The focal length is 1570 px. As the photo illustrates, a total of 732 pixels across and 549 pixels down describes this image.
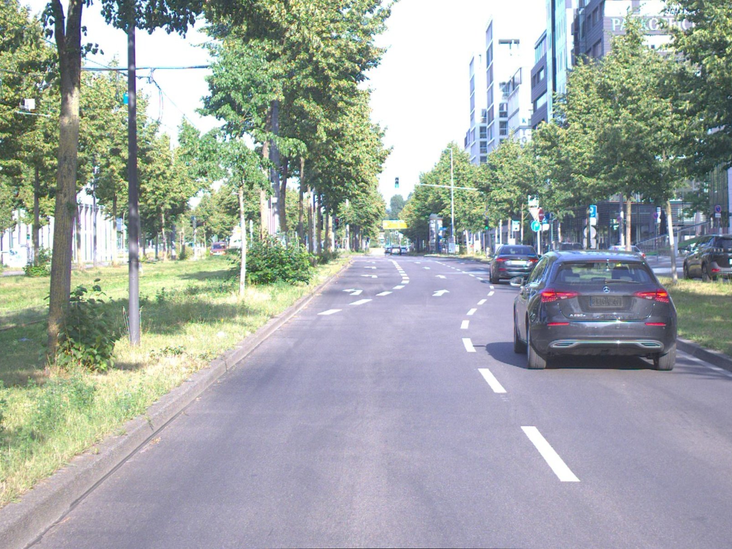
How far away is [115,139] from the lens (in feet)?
248

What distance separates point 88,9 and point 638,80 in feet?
105

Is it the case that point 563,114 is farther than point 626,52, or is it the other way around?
point 563,114

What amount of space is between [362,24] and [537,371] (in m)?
27.1

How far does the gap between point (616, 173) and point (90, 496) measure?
4561 centimetres

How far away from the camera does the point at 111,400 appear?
42.5 ft

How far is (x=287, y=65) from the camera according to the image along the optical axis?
4315 cm

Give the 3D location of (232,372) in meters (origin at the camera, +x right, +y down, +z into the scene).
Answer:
(-1.48, 1.08, 17.41)

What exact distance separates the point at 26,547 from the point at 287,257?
37.5 m

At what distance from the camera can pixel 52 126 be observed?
5624 cm

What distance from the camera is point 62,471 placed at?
938 cm

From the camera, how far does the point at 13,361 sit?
18.6 meters

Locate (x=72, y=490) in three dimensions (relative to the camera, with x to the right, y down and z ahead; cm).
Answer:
(-166, 122, 890)

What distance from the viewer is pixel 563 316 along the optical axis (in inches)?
701

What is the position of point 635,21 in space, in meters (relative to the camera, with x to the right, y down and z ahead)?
(9.41, -8.76, 54.60)

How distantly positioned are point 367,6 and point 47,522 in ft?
121

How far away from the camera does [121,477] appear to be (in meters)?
10.1

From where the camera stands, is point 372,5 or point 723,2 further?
point 372,5

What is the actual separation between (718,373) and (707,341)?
328 cm

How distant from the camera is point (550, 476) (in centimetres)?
1046

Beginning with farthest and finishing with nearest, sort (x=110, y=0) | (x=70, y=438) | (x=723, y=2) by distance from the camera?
(x=723, y=2), (x=110, y=0), (x=70, y=438)

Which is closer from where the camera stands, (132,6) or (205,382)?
(205,382)

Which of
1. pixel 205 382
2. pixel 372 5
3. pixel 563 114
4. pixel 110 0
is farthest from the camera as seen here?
pixel 563 114
